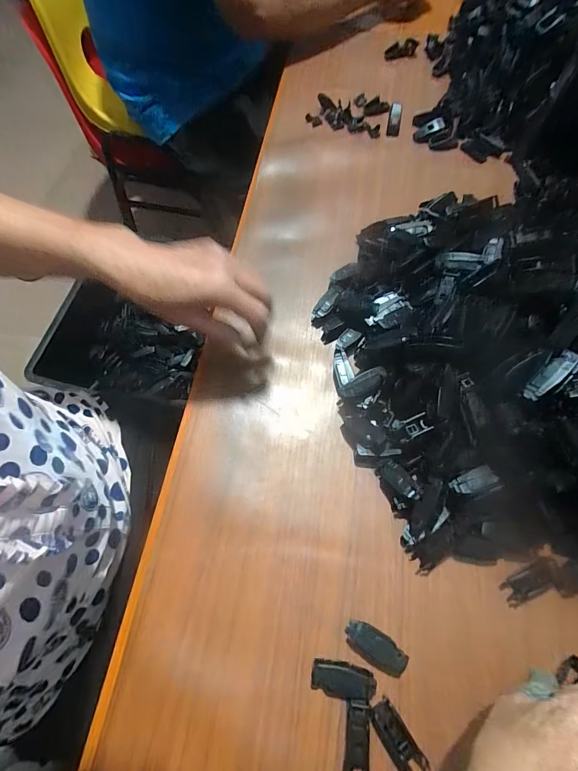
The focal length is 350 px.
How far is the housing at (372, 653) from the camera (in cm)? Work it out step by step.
Endpoints: (347, 624), (405, 671)
Real size ≈ 6.0 cm
Size in the image = sqrt((405 - 347)^2 + (671 - 624)^2) = 75 px
Distance = focal length * real size / size in the image = 350 * 6.0 / 75 = 28.0 cm
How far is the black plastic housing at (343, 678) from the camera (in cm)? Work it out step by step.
Endpoints: (311, 672), (376, 689)
Real size ≈ 5.3 cm
Size in the image = sqrt((376 - 311)^2 + (689 - 672)^2) = 67 px
Distance = focal length * real size / size in the image = 350 * 5.3 / 67 = 27.7 cm
